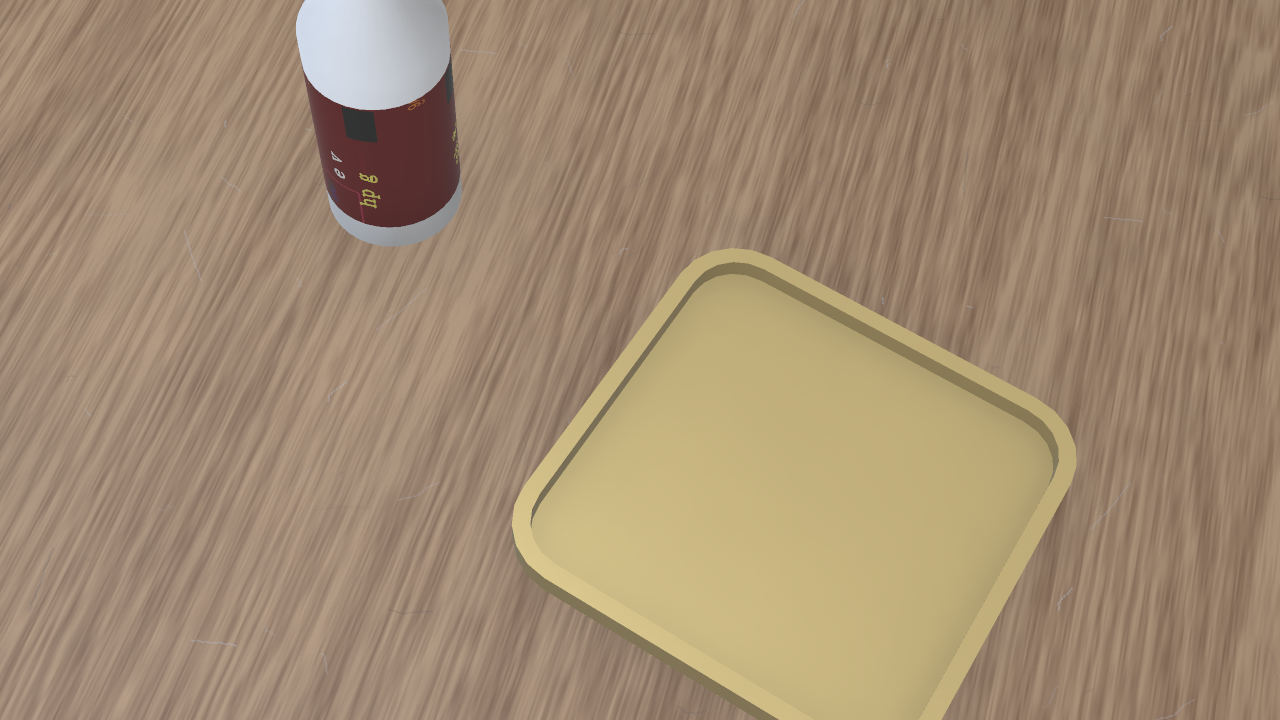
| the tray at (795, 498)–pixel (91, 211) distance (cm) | 33 |
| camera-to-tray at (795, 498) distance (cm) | 69 |
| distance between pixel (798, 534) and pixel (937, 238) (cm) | 16 |
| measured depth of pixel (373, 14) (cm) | 64 |
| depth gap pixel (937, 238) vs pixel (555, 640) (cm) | 10 |
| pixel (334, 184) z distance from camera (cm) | 72 |
